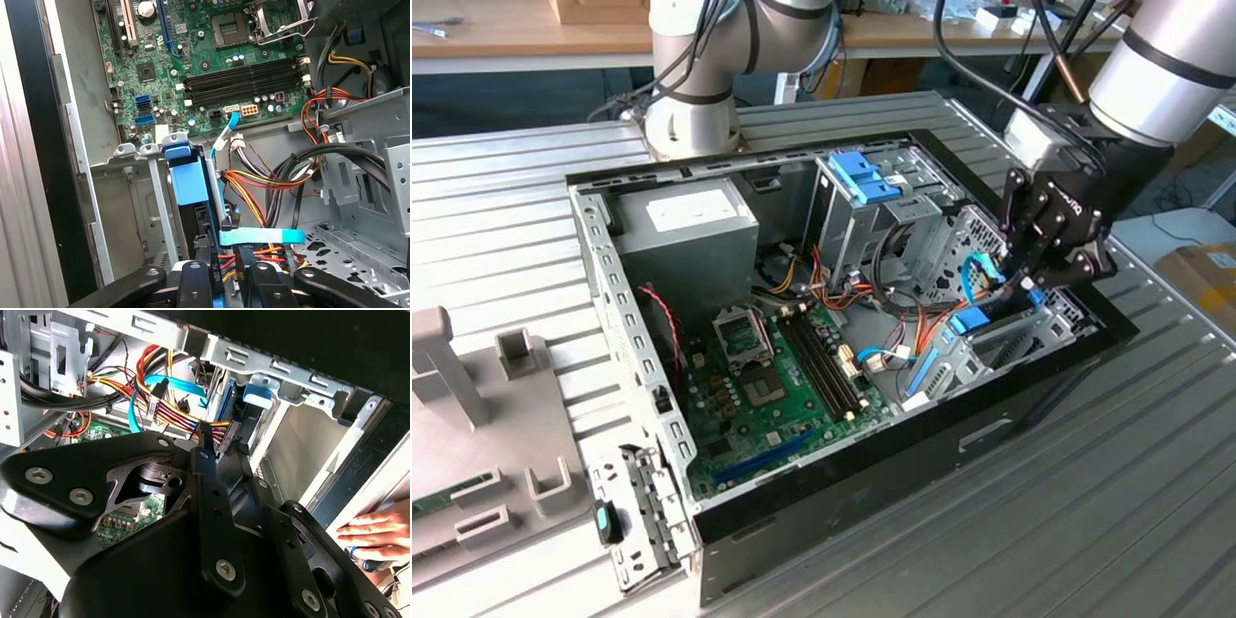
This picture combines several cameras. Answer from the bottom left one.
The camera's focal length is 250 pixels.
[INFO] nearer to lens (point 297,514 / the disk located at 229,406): Point 297,514
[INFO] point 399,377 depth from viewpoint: 5 in
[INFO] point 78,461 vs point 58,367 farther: Point 58,367
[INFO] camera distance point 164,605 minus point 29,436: -7 in
